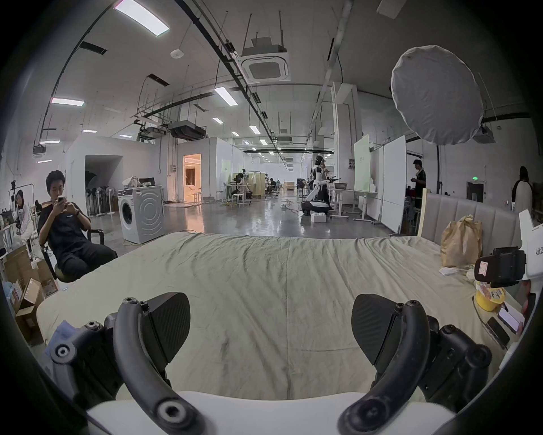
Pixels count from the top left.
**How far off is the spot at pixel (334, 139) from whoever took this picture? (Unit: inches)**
217.2

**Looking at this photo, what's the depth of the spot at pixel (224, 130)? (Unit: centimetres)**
706.1

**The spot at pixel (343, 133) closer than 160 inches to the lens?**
No.

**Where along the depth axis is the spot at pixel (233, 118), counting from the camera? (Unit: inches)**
260.2

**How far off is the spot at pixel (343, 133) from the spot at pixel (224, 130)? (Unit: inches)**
216.4

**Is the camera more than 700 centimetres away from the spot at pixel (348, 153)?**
No.

